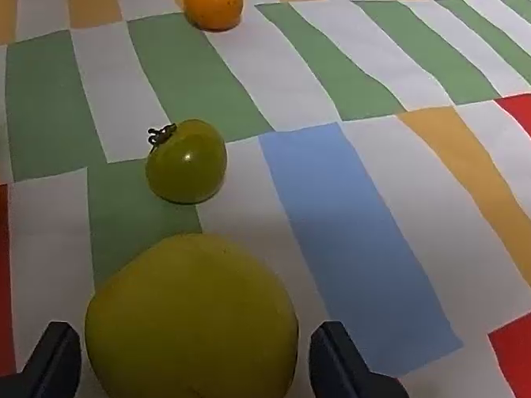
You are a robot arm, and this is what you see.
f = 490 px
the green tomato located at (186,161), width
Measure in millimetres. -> I'd put it at 28 millimetres.
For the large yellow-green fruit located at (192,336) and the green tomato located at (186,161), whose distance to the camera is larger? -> Looks like the green tomato.
